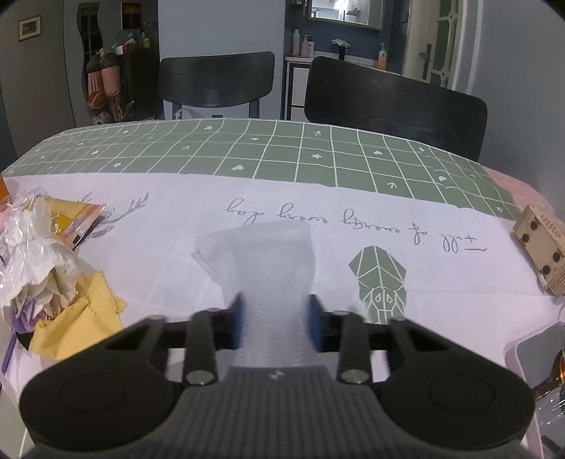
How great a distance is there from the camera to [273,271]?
0.188m

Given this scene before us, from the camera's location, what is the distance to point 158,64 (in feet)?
7.713

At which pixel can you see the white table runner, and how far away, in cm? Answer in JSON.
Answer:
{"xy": [352, 246], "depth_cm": 21.0}

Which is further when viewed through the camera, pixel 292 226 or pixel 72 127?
pixel 72 127

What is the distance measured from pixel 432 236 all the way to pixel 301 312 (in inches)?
6.15

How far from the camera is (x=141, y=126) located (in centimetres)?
43.7

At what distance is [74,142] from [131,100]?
2.439 m

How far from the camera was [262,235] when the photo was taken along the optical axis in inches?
8.50

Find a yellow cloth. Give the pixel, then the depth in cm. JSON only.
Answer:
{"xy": [81, 311], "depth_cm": 14.0}

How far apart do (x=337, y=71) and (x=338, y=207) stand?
1.223 ft

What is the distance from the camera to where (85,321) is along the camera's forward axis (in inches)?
5.40

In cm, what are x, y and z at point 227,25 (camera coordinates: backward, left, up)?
(-122.6, 32.5, 133.9)

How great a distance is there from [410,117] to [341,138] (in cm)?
16.8

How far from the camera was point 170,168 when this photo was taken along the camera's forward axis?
0.301 m

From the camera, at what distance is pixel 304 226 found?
227 millimetres

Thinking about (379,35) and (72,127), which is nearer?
(379,35)

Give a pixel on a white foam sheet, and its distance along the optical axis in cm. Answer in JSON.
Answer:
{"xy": [268, 261], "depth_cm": 19.5}

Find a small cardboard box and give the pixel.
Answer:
(540,243)

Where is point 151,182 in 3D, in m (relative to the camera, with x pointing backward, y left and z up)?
(-0.277, 0.149, 0.066)

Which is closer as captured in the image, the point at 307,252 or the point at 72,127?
the point at 307,252

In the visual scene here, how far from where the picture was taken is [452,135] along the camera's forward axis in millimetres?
411
